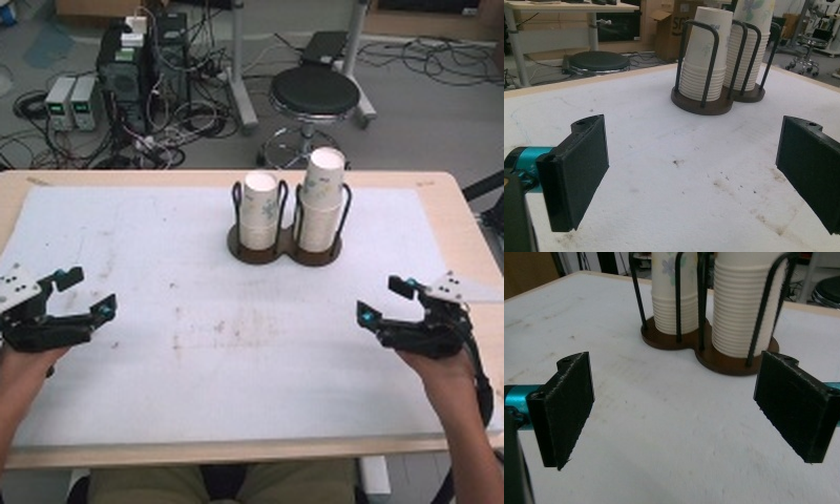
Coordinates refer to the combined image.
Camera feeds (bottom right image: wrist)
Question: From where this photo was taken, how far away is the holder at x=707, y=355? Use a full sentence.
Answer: The holder at x=707, y=355 appears at a camera distance of 293 mm.

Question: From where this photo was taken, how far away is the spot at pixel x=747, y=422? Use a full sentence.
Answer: The spot at pixel x=747, y=422 appears at a camera distance of 226 mm.

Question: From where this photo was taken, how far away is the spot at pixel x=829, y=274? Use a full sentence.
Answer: The spot at pixel x=829, y=274 appears at a camera distance of 1967 mm.

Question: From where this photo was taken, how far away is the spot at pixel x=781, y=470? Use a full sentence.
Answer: The spot at pixel x=781, y=470 appears at a camera distance of 189 mm.

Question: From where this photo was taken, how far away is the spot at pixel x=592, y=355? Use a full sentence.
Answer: The spot at pixel x=592, y=355 appears at a camera distance of 331 mm.

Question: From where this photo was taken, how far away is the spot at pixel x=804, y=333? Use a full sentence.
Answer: The spot at pixel x=804, y=333 appears at a camera distance of 333 mm.

